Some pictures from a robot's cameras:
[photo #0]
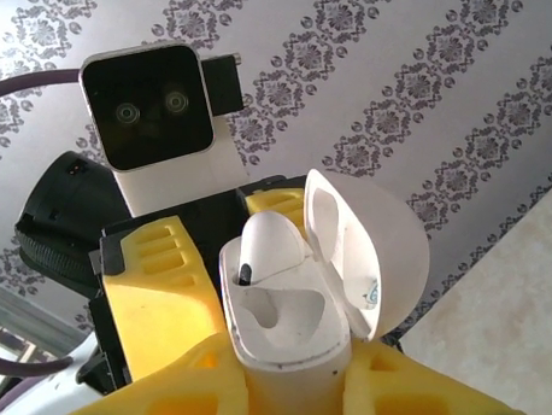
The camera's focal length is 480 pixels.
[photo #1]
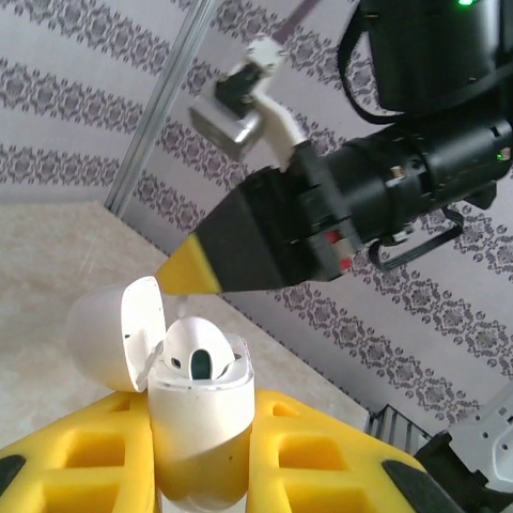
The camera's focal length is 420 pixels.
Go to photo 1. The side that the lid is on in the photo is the left.
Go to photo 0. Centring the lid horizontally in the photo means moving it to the left.
